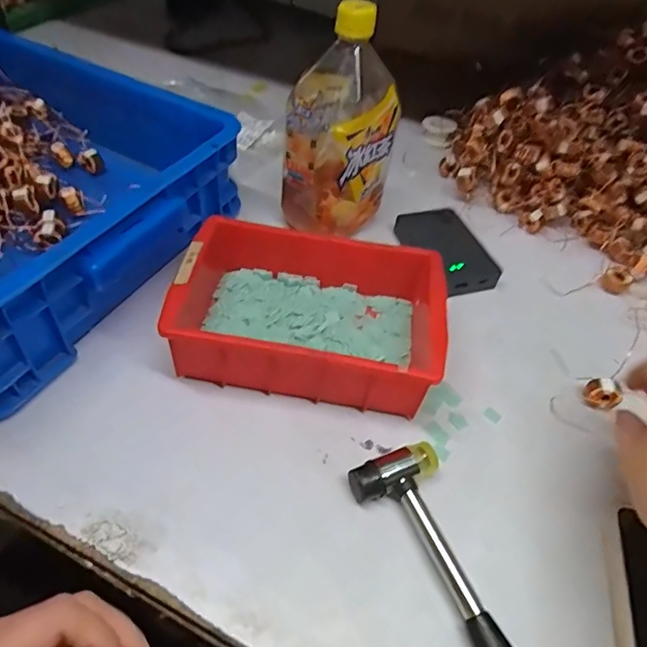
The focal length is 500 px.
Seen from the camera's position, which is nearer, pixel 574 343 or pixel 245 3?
pixel 574 343

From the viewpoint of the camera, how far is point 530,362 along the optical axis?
0.433 meters

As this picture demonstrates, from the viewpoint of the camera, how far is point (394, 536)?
0.327 meters

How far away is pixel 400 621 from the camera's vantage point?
0.979ft

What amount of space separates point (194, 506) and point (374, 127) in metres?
0.331

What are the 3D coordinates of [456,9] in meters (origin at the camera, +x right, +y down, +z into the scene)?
(0.199, -0.473, 0.756)

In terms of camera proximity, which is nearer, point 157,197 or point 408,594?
point 408,594

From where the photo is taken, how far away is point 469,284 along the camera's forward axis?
47.6 centimetres

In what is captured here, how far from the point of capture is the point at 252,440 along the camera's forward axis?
1.218ft

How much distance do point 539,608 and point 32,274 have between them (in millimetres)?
383

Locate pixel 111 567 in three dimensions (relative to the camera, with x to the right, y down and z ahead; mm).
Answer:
(-127, 146, 300)

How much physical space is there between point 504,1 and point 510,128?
0.316 metres

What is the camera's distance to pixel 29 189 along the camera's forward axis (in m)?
0.436

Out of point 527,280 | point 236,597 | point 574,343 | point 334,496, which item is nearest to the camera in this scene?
point 236,597

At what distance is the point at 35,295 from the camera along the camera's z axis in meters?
0.324

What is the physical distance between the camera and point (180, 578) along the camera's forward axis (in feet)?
0.986

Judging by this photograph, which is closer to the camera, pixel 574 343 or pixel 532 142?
pixel 574 343

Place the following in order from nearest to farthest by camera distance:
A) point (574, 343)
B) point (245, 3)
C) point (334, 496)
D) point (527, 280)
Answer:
point (334, 496), point (574, 343), point (527, 280), point (245, 3)

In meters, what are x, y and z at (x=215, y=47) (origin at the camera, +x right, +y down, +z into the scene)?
(-0.173, -0.441, 0.794)

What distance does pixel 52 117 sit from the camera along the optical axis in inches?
20.90

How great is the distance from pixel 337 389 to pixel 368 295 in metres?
0.116

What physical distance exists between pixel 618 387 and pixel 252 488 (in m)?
0.289

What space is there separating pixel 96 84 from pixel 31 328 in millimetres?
292
